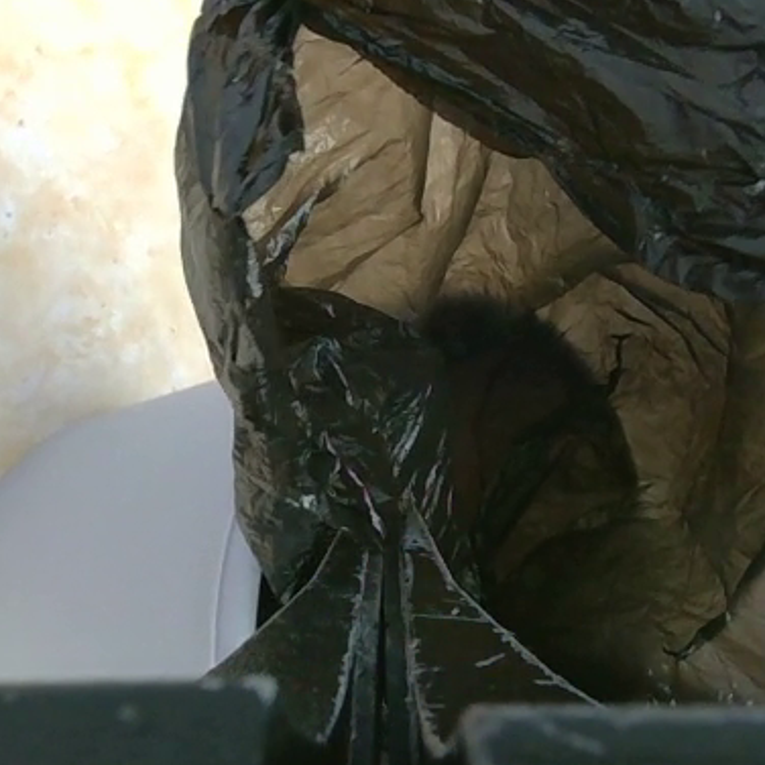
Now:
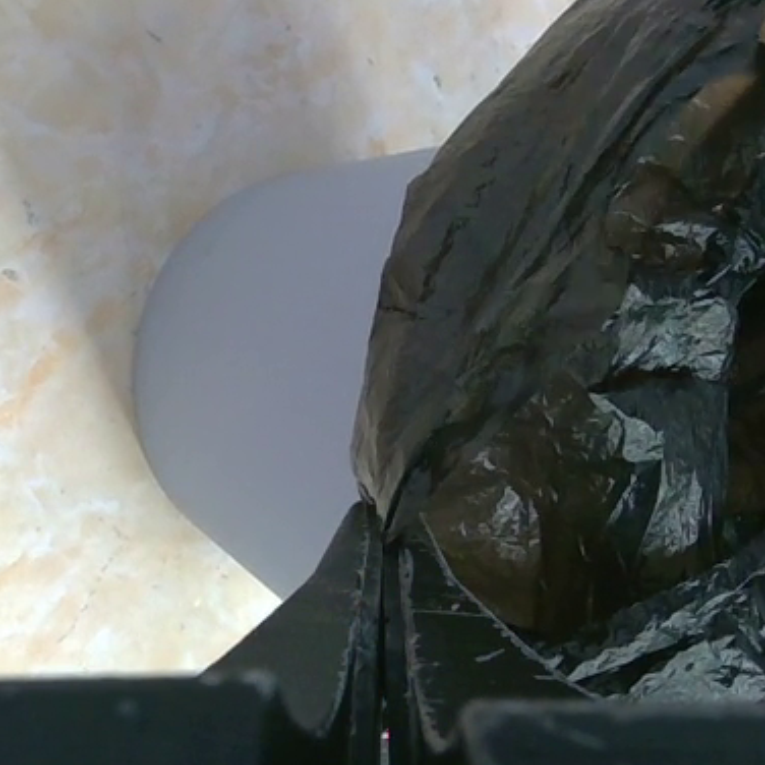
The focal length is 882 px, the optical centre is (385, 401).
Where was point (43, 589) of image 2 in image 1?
out of view
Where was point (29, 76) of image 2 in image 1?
out of view
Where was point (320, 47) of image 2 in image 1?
[130, 319]
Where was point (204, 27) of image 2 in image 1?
[32, 305]
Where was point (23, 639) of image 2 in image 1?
out of view
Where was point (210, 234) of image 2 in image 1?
[31, 463]
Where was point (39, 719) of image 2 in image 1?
on the gripper
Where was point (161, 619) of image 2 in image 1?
out of view
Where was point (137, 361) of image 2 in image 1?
out of view
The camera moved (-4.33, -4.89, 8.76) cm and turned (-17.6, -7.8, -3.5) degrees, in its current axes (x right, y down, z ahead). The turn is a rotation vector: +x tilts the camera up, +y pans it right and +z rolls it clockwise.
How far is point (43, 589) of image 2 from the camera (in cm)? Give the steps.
In image 1: out of view, so can't triangulate
Depth by eye ≈ 37.9 cm
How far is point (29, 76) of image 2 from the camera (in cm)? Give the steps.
In image 1: out of view, so can't triangulate
Depth by eye ≈ 33.9 cm
